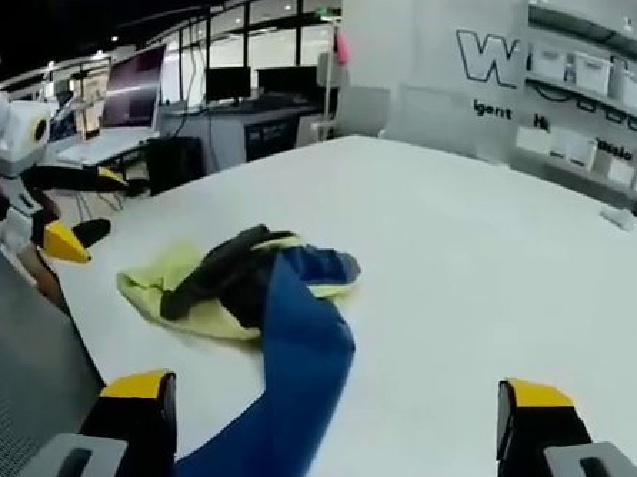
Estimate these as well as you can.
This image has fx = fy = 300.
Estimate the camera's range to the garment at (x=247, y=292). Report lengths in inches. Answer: 11in
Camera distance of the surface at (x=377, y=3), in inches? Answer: 81in
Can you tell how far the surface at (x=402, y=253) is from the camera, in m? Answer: 0.43m
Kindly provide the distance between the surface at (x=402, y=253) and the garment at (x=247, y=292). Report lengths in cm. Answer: 24cm
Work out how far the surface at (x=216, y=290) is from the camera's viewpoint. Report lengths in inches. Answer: 11in
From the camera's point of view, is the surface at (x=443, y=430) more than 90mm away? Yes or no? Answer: Yes
